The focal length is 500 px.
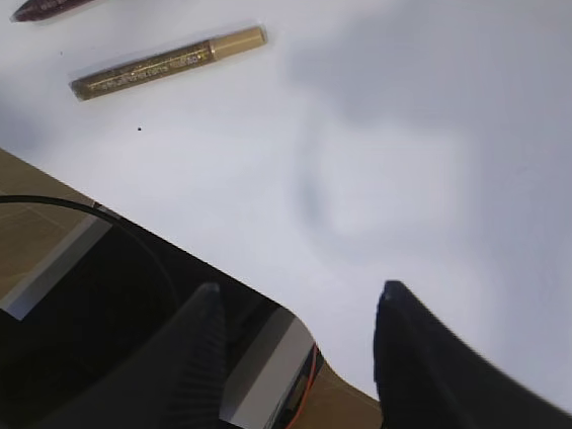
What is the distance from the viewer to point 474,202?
30.2cm

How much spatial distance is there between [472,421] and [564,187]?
10.55 inches

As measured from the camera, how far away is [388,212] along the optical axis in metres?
0.312

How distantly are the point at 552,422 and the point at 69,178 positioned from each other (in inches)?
13.46

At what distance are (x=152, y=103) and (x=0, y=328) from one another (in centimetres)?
35.8

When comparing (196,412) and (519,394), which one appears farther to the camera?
(196,412)

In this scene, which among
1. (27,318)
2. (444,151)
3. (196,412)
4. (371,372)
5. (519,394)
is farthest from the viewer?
(27,318)

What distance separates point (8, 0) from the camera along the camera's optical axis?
1.099 ft

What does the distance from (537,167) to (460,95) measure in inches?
2.45

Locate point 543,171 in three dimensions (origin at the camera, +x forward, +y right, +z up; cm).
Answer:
(29.1, 15.2, 2.6)

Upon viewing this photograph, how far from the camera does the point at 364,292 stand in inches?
12.75

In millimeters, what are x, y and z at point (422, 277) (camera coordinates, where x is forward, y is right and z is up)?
(315, 87, -40)

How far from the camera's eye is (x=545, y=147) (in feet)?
0.947

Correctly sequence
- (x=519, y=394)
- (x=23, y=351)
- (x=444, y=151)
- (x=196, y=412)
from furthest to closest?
(x=23, y=351) > (x=444, y=151) > (x=196, y=412) > (x=519, y=394)

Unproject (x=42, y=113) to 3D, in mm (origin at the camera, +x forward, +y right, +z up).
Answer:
(345, -167, 69)

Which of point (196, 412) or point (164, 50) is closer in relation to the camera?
point (196, 412)

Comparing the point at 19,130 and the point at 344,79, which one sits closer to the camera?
the point at 344,79

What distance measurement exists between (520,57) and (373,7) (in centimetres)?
9.1

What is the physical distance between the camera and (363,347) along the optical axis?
0.330 metres

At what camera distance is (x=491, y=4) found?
280mm

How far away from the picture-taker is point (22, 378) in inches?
19.21

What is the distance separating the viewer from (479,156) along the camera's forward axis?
0.297 m

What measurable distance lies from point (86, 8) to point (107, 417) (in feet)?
1.053
